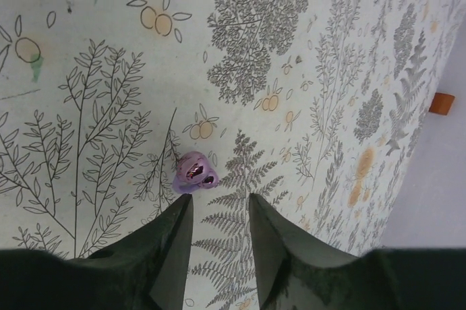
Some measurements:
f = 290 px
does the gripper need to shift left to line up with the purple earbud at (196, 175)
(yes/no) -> yes
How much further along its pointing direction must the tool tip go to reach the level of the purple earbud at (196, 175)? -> about 0.6 in
